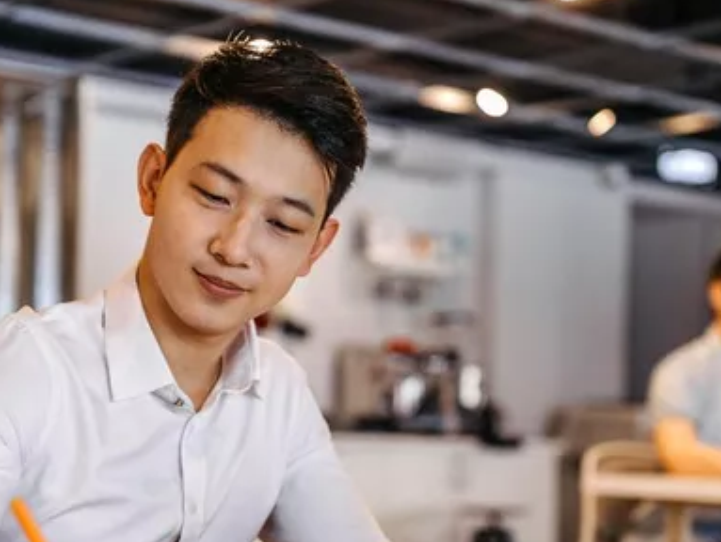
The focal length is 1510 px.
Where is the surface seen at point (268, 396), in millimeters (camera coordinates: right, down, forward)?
(-108, 146, 1759)

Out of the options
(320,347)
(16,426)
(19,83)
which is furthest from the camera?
(320,347)

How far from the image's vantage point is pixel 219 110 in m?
1.58

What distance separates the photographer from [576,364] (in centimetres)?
966

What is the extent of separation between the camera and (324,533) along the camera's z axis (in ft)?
5.81

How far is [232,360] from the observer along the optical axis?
1736 mm

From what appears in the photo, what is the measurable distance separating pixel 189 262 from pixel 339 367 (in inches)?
271

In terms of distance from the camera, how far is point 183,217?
1.55 m

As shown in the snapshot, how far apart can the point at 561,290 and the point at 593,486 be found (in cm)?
528

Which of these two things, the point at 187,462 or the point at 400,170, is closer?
the point at 187,462

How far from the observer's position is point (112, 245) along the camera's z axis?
7468 millimetres

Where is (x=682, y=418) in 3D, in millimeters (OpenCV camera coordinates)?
(967, 446, 4611)

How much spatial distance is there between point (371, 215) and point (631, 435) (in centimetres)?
197

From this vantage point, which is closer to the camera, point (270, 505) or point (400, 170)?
point (270, 505)

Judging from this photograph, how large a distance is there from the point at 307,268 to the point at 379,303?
23.1ft

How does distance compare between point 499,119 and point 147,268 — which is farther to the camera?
point 499,119

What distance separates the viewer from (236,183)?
1.53 meters

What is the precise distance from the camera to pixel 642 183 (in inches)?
411

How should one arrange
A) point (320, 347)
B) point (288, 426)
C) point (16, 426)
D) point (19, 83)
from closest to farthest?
point (16, 426)
point (288, 426)
point (19, 83)
point (320, 347)

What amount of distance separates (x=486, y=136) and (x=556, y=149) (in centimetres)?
60

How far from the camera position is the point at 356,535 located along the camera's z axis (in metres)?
1.77

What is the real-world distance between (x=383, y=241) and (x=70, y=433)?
7.03 meters

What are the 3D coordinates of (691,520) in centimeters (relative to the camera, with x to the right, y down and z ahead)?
(97, 73, 447)
